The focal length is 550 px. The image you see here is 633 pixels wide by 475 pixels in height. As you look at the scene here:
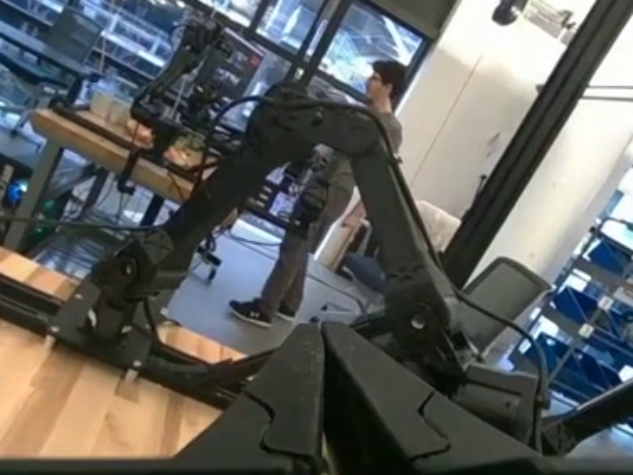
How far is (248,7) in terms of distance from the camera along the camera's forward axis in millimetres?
4291

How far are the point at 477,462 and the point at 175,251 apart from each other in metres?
0.609

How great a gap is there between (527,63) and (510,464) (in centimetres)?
501.5

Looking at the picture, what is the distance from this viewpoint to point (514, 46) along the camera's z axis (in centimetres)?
452.5

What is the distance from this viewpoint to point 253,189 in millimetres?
616

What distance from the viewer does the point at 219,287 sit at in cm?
351.9

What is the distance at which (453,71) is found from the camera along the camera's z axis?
179.35 inches

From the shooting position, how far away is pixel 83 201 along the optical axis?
3036 mm

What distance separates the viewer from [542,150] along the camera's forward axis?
2.220 ft

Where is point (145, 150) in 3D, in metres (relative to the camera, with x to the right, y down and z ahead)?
(-0.607, -0.306, 1.900)

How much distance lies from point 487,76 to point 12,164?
143.64 inches

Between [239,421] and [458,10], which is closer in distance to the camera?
[239,421]

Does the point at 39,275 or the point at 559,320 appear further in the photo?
the point at 559,320

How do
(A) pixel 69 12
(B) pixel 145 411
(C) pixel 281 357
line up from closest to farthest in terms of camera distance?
(C) pixel 281 357 → (B) pixel 145 411 → (A) pixel 69 12

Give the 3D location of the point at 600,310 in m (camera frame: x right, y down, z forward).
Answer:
(2.224, 0.581, 4.431)

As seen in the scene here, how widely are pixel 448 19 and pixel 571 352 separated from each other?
284.1cm

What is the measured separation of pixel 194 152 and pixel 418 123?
2956 millimetres

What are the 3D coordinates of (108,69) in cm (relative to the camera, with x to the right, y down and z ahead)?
(-163.4, -131.2, 419.0)

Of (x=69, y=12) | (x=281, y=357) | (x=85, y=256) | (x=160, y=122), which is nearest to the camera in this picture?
(x=281, y=357)

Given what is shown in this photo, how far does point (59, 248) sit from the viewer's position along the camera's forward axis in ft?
8.407

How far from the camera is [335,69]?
4.546 m

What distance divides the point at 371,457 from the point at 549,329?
483.5 cm

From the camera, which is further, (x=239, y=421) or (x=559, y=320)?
(x=559, y=320)
